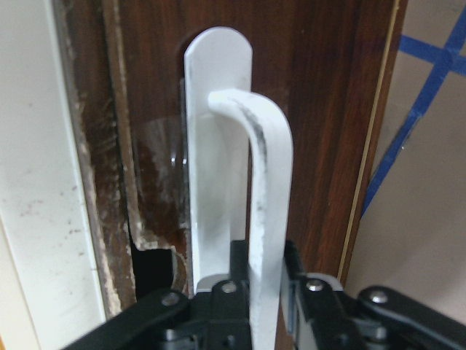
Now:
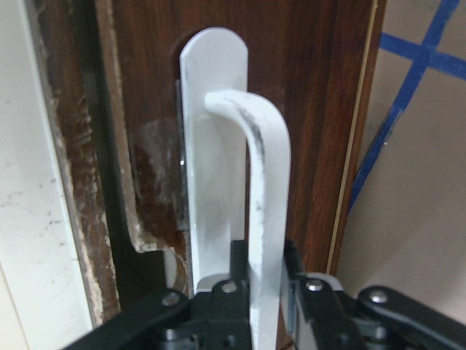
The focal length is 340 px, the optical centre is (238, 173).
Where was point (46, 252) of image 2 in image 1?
[65, 263]
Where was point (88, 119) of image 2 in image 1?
[113, 125]
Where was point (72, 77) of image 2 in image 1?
[98, 80]
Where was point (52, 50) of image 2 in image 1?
[79, 51]
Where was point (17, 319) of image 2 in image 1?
[34, 332]
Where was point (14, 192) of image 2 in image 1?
[35, 201]
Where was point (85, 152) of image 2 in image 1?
[109, 158]
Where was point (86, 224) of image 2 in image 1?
[107, 233]
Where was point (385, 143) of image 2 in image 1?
[402, 147]
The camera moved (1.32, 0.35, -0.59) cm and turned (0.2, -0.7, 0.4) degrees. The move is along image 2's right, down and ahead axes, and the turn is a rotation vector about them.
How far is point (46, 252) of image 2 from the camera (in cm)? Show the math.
In image 1: (65, 263)
Lens distortion: small
Without the rotation = (65, 263) rotated by (-0.2, 0.7, -0.4) degrees = (71, 265)
Shift in x = 71 - 46 = 25 px
Pixels from centre = 71 - 238 = -167 px
Depth = (focal length · move right - pixels from centre · move ahead) / shift = (340 · 1.32 - (-167) · (-0.59)) / 25 = (448.8 - 98.53) / 25 = 350.27 / 25 = 14.0 cm
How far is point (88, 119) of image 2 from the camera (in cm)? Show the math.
In image 1: (113, 125)
Lens distortion: small
Without the rotation = (113, 125) rotated by (-0.2, 0.7, -0.4) degrees = (117, 127)
Shift in x = 117 - 88 = 29 px
Pixels from centre = 117 - 238 = -121 px
Depth = (focal length · move right - pixels from centre · move ahead) / shift = (340 · 1.32 - (-121) · (-0.59)) / 29 = (448.8 - 71.39) / 29 = 377.41 / 29 = 13.0 cm
